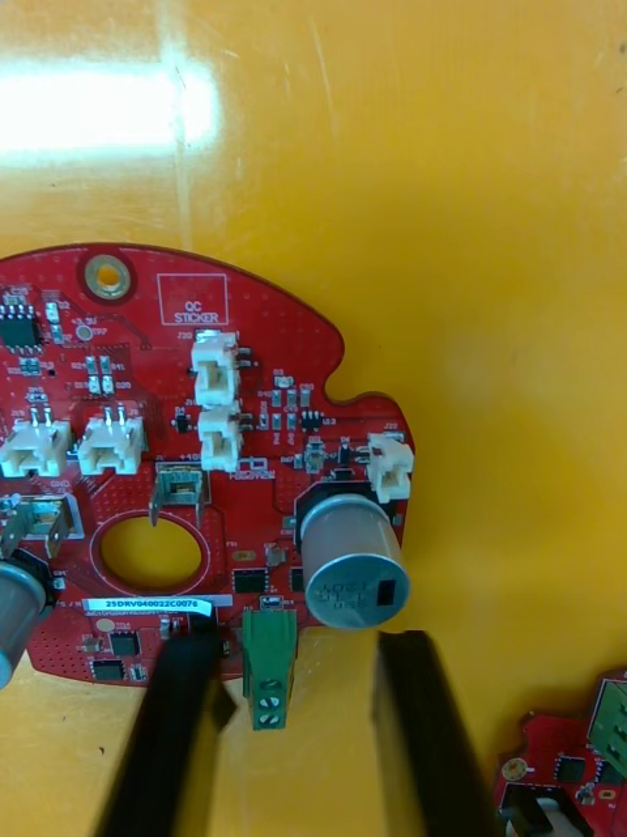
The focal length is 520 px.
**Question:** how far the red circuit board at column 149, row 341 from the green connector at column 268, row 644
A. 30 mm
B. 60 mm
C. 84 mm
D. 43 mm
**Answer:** B.

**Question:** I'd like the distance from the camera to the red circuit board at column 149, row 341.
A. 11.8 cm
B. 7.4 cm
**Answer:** B.

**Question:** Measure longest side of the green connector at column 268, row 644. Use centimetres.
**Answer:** 2.1 cm

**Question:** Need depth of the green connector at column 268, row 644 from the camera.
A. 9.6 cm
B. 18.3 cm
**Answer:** A.

